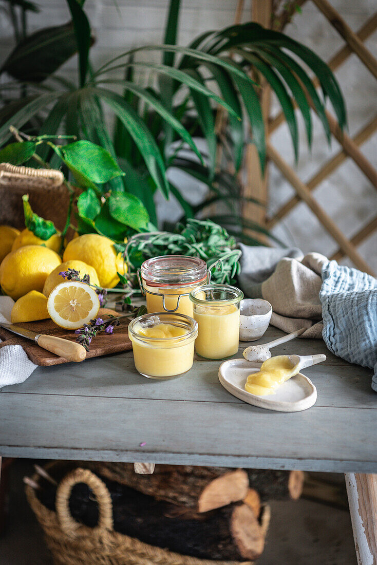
> Determine the physical width of the small glass jar at [217, 320]. Use cm. Format: JSON
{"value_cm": 5.7}
> From this vantage point, how far off is the small glass jar at [217, 320] (cm)? Format: JSON
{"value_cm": 76.7}
> Wider than 4 cm? I mean the glass jar with metal clasp at [171, 282]. Format: JSON
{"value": true}
> How long is the small glass jar at [217, 320] please (cm)? Format: JSON
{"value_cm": 9.7}
> length the white ceramic dish at [276, 401] please
Use cm. Format: JSON
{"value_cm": 11.9}
> Between the white ceramic dish at [276, 401] and the jar lid at [174, 269], what's closest to the camera? Format: JSON
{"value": "white ceramic dish"}
> Camera distance of the glass jar with metal clasp at [171, 282] (cm)? Format: JSON
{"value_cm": 81.8}
